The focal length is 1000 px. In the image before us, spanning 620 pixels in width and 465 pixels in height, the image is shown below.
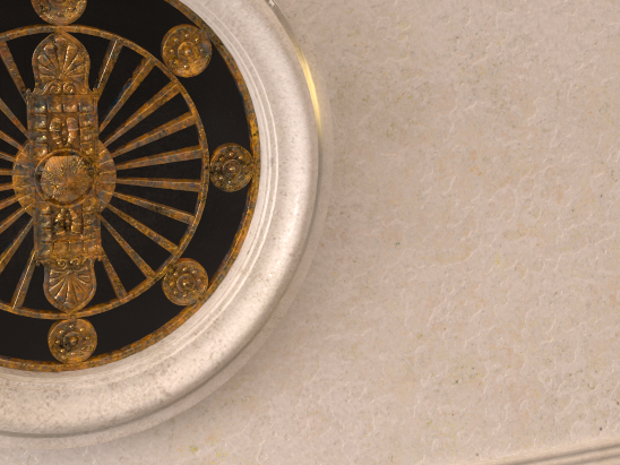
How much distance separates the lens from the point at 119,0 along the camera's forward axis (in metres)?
2.44

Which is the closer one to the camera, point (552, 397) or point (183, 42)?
point (183, 42)

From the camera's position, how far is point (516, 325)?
2737 millimetres

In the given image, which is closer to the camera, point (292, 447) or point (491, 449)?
point (292, 447)

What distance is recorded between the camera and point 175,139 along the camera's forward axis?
264 cm

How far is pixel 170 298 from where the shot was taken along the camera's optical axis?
92.2 inches

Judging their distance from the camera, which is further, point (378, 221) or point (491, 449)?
point (491, 449)

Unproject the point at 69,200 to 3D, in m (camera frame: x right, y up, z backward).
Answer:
(-0.52, 0.07, -2.18)

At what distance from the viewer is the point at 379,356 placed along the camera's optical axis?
8.53 ft

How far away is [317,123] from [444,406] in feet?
2.90

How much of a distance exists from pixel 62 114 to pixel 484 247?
1146mm

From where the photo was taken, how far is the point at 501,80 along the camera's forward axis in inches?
98.5

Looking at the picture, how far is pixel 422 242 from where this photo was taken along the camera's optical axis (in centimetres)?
258

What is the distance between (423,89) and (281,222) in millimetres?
479

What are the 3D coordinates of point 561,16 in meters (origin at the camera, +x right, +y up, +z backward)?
(0.62, 0.53, -2.48)

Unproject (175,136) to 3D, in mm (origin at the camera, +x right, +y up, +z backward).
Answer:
(-349, 250, -2639)

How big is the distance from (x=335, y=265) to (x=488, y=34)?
67cm

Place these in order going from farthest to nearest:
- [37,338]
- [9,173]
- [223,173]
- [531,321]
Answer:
1. [531,321]
2. [37,338]
3. [223,173]
4. [9,173]

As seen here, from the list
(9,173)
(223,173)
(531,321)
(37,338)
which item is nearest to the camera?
(9,173)

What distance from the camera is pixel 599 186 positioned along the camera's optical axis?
2.73 metres

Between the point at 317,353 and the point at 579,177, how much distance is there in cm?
86

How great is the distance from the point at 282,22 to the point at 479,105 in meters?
0.60

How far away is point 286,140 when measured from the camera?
227cm
